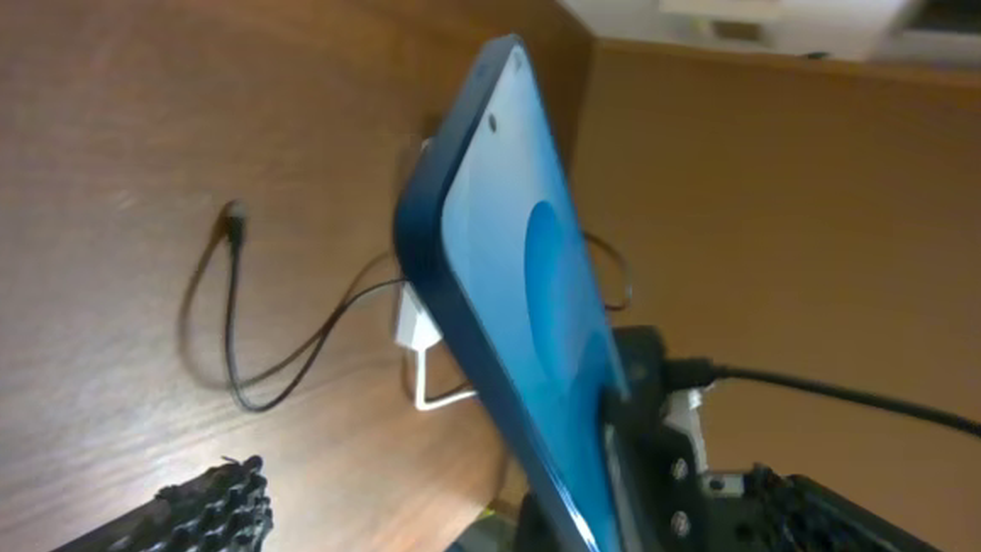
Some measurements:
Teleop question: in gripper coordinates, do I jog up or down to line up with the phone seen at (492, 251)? Up.
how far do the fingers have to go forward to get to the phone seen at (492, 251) 0.017 meters.
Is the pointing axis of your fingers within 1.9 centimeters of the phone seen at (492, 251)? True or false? False.
